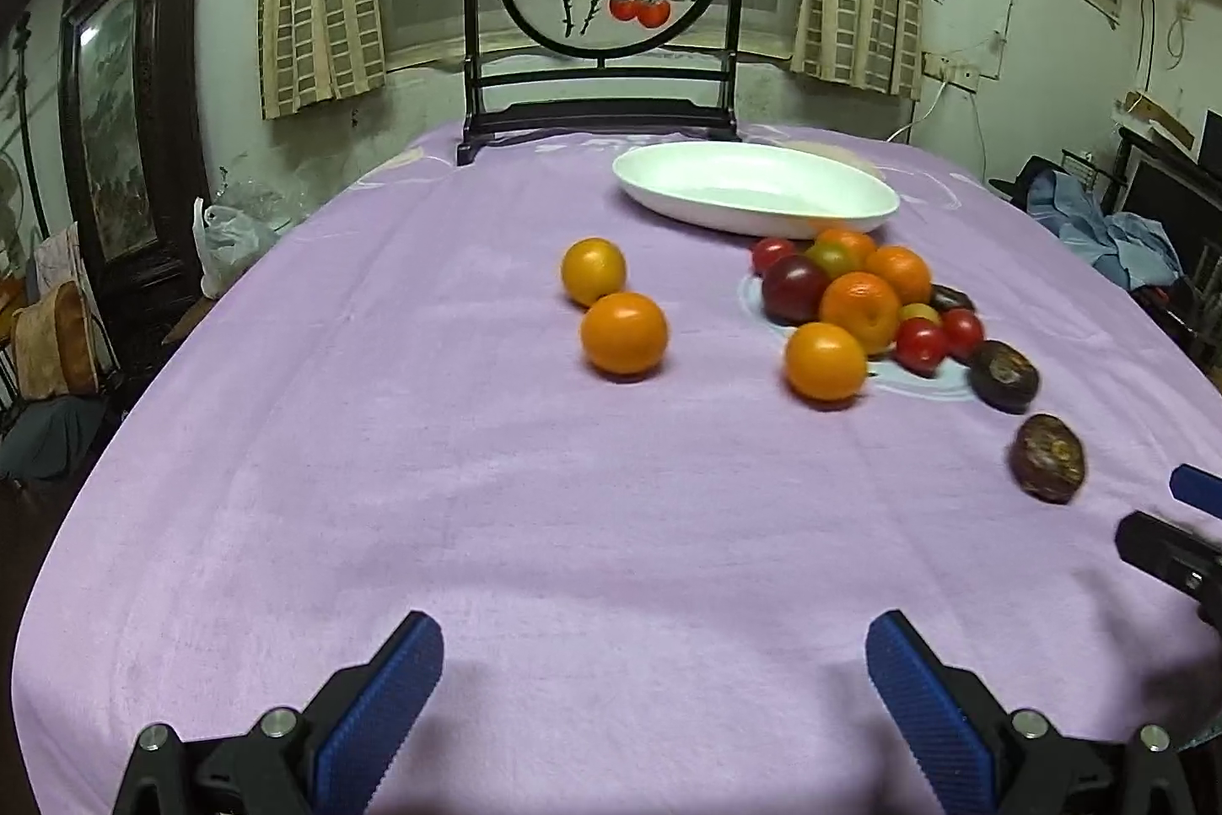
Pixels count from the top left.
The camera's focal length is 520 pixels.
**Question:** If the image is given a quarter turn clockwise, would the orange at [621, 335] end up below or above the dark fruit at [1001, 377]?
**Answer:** above

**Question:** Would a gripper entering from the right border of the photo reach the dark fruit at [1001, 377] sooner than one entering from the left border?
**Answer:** yes

